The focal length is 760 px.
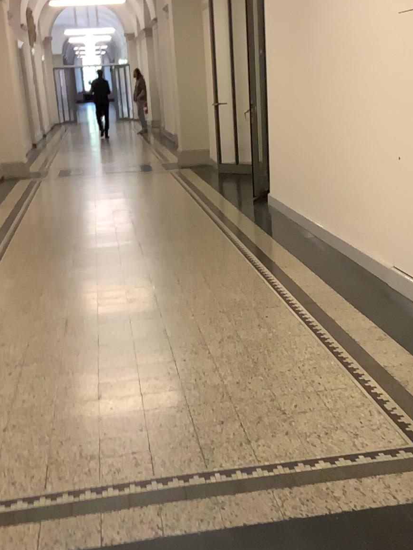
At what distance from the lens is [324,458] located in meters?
2.89

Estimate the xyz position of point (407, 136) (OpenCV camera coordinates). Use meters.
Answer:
(1.23, -0.85, 4.69)

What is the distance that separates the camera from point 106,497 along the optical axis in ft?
8.90

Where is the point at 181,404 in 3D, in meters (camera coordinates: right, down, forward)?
(-0.11, 0.60, 3.49)

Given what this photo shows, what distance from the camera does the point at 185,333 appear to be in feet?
14.7

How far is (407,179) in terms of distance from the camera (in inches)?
187

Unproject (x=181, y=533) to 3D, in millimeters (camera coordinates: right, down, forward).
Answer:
(-81, 844, 2468)

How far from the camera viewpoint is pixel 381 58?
492 cm

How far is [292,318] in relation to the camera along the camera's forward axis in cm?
458

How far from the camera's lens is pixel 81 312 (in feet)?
16.4

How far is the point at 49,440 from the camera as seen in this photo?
3201 mm

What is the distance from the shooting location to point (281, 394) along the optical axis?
353 centimetres
